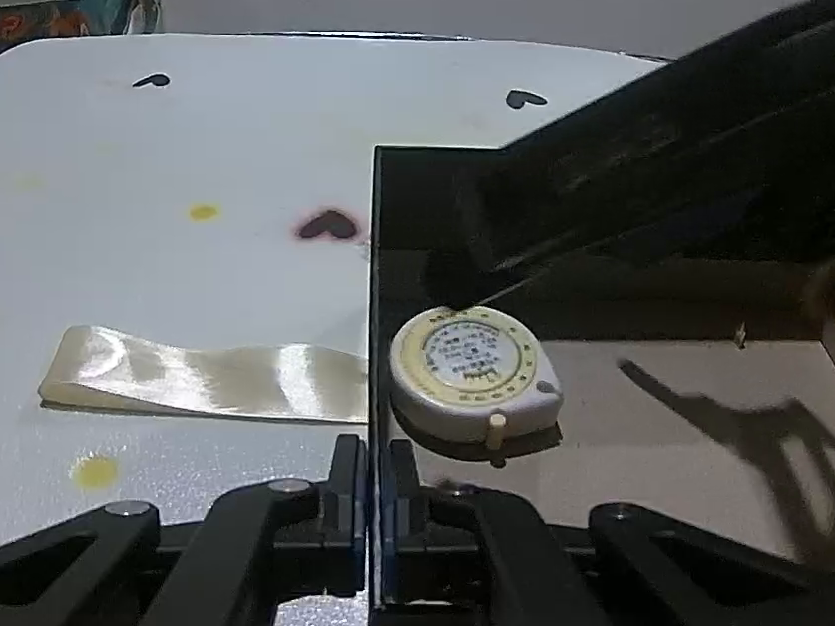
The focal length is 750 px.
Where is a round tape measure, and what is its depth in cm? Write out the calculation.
Position in the image: (470, 374)
Edges: (392, 382), (555, 375)
Size in pixels = √((555 - 392)² + (382 - 375)²) = 163 px
True size ≈ 5.4 cm
Distance = focal length × true size / size in pixels = 750 × 5.4 / 163 = 24.8 cm
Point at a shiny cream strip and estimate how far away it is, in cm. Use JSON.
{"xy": [99, 370], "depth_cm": 25.3}
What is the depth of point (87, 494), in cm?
21.5
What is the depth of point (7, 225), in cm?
33.6
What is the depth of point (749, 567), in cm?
7.3
